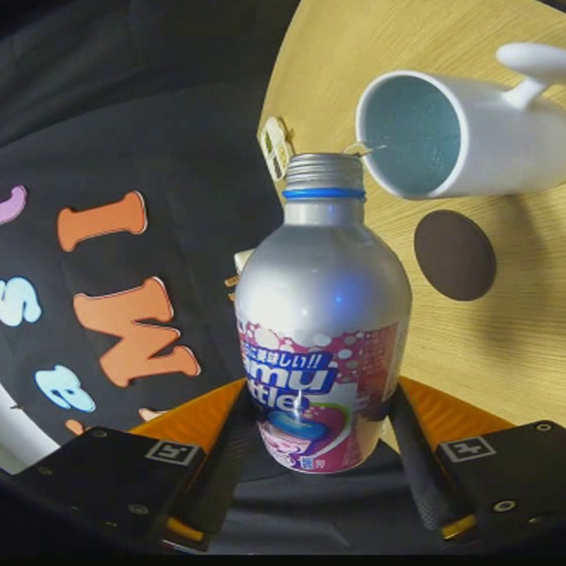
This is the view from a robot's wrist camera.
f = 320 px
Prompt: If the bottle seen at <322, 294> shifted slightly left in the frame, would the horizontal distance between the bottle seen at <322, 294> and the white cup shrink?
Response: no

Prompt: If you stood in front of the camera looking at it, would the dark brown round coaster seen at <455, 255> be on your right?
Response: no

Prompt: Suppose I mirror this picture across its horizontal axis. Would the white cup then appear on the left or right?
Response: right

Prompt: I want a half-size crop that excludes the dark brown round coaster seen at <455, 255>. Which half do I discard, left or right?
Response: right

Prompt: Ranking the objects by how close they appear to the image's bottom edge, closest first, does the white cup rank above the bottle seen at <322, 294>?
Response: no

